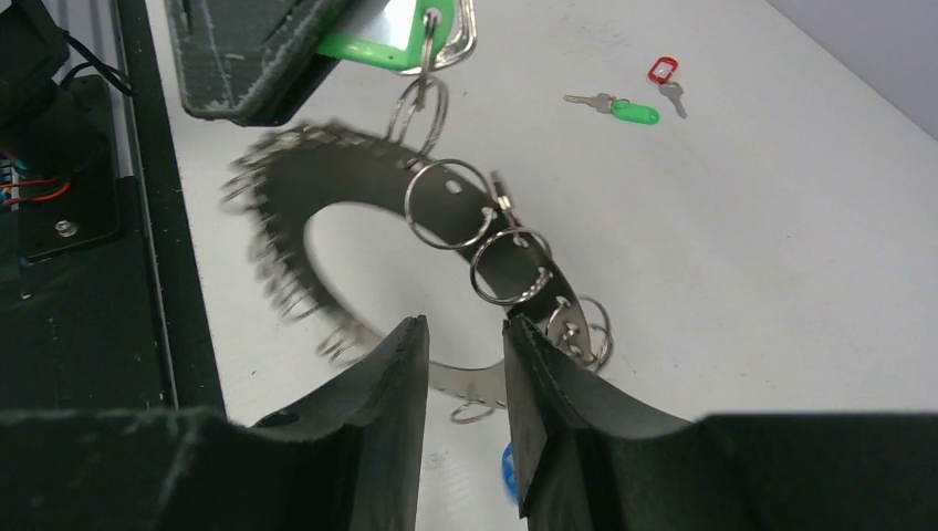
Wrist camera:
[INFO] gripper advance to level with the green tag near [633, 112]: 0.34 m
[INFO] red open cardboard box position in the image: Red open cardboard box not found
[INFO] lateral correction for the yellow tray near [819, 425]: No yellow tray visible
